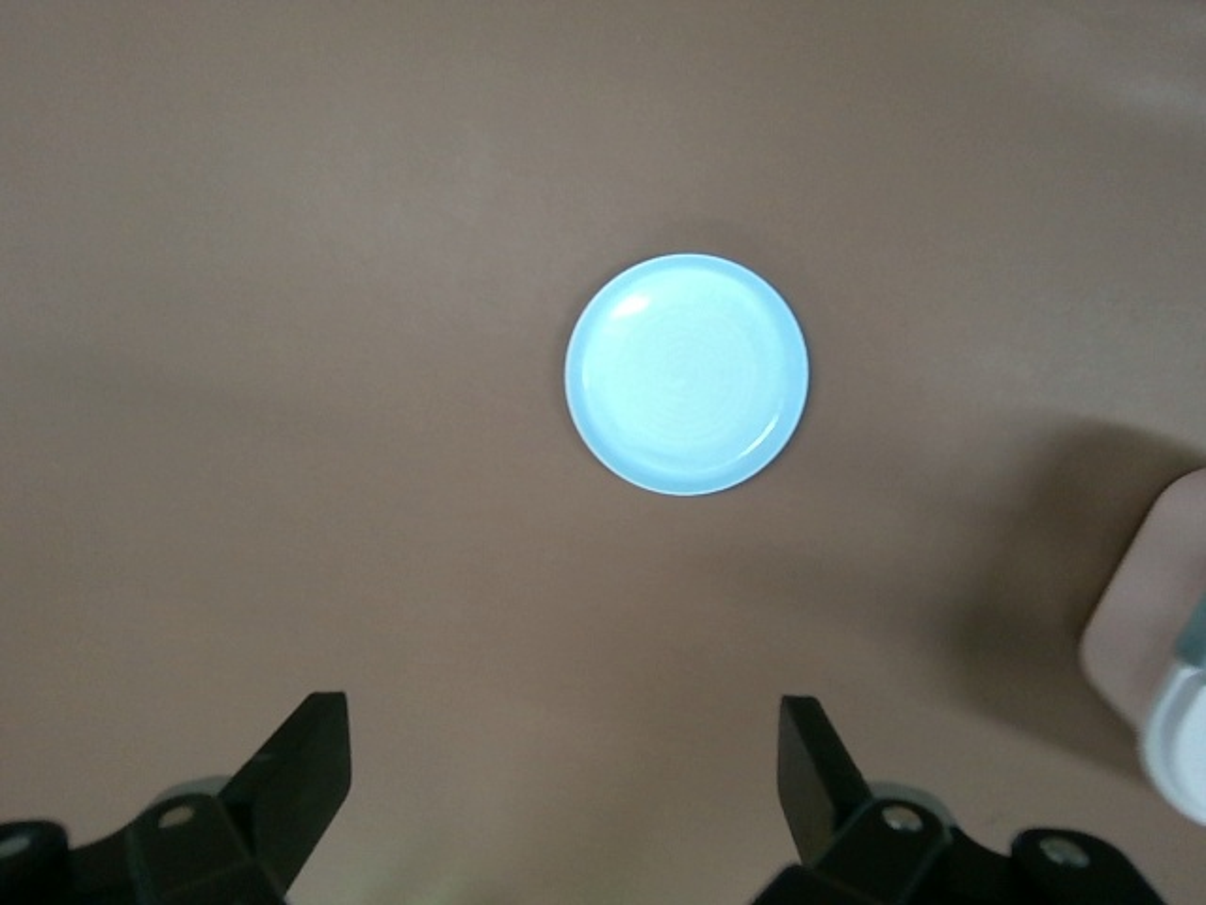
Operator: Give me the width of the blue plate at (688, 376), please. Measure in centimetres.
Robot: roughly 18.9 centimetres
